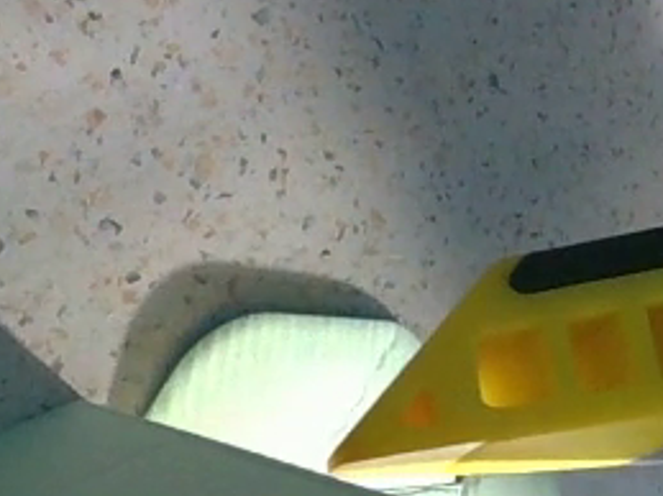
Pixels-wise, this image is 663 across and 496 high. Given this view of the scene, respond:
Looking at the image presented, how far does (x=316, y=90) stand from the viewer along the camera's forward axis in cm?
20.7

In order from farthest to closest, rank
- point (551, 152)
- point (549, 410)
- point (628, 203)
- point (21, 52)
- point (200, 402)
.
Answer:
point (628, 203) → point (551, 152) → point (200, 402) → point (21, 52) → point (549, 410)

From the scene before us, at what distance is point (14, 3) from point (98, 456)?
0.08m

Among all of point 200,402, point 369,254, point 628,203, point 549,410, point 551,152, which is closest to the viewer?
point 549,410

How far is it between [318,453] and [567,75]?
122mm

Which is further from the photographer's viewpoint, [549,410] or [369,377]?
[369,377]

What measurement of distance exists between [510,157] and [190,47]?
9.7cm

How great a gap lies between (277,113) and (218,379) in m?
0.05

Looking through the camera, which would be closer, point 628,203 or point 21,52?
point 21,52

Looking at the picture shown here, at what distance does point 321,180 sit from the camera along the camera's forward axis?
210 millimetres

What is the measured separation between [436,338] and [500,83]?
0.12 meters

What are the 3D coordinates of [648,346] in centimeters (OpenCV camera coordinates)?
(4.3, 1.3, 13.9)

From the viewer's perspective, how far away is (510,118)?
25.0cm

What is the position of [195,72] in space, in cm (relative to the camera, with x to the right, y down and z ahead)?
(-2.6, -3.3, 18.8)

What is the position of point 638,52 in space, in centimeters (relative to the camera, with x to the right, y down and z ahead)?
(8.8, -5.6, 28.7)

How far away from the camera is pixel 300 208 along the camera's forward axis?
0.678 ft

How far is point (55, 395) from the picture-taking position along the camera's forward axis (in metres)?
0.17

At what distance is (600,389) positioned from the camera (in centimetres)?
13.9

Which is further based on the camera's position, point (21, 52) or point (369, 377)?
point (369, 377)

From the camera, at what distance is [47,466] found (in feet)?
0.48

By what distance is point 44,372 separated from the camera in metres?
0.17

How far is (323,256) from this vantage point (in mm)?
212

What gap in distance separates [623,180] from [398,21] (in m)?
0.10
